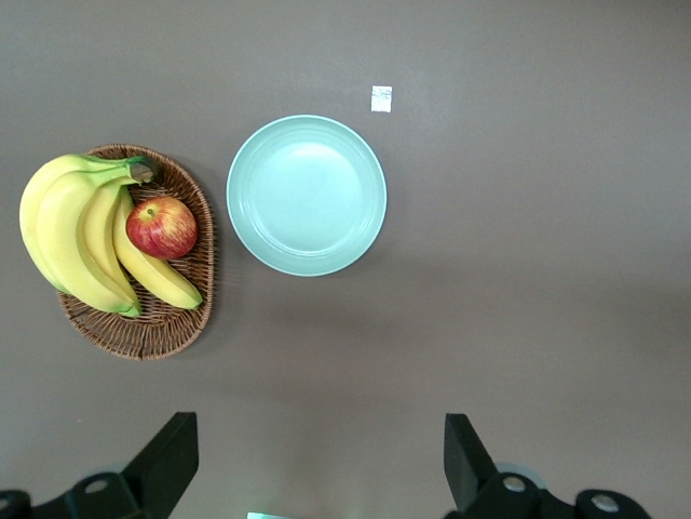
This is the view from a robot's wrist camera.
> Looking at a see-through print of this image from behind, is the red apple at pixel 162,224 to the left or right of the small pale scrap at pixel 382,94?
Right
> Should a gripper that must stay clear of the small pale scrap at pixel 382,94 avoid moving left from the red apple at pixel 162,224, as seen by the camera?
No
